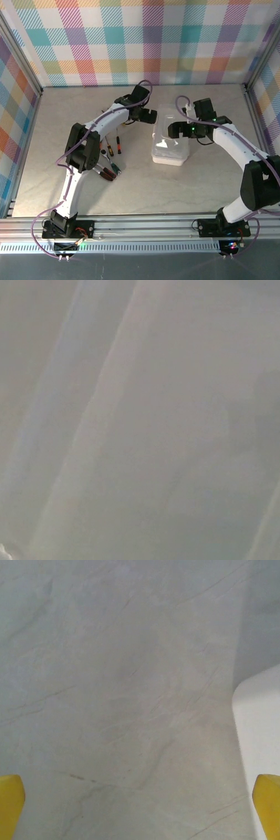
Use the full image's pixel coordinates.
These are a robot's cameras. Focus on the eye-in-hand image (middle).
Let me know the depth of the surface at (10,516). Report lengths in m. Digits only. 0.235
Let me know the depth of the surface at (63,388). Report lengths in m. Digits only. 0.228
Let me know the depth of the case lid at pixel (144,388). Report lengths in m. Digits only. 0.214
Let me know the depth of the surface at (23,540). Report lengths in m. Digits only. 0.230
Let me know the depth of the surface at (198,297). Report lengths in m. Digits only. 0.207
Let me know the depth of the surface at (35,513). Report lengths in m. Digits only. 0.229
